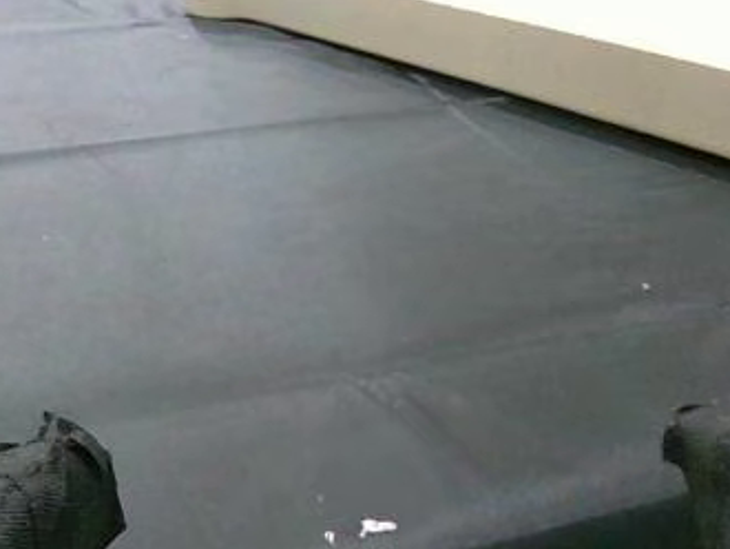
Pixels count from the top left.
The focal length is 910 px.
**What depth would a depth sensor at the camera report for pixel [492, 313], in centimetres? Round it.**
26

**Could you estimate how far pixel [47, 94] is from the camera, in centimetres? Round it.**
43

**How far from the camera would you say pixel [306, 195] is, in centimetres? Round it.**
34

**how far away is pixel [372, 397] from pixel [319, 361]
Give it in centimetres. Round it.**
2

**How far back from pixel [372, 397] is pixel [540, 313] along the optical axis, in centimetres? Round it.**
4

